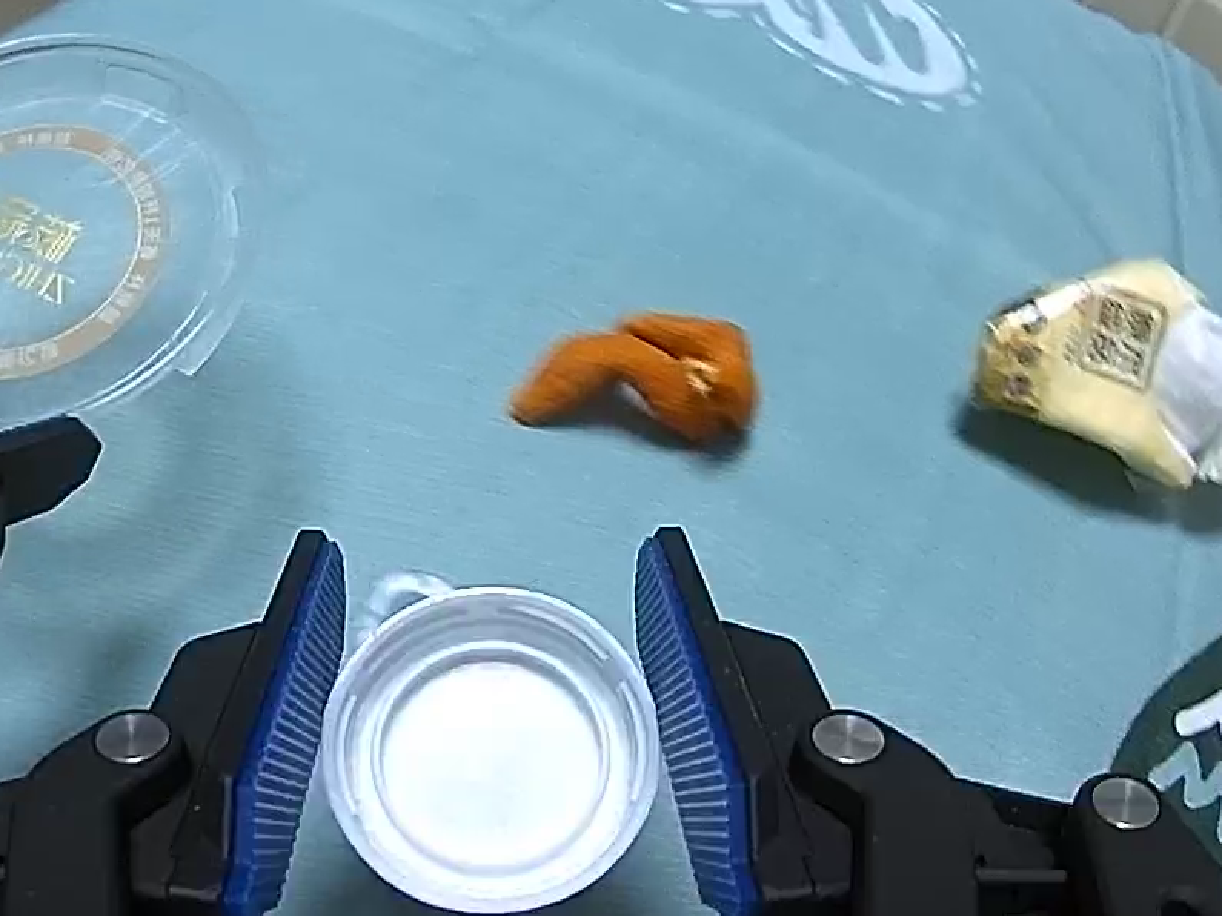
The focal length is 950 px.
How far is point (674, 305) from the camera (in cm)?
23.5
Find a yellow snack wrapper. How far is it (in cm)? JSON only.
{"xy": [1132, 375], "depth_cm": 19.3}
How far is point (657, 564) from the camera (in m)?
0.111
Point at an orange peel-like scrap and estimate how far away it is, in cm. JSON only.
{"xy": [647, 375], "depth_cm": 19.7}
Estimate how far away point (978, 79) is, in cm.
32.7
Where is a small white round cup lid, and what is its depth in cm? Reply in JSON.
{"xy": [494, 752], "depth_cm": 10.9}
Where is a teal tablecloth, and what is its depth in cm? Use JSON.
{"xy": [801, 122], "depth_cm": 29.2}
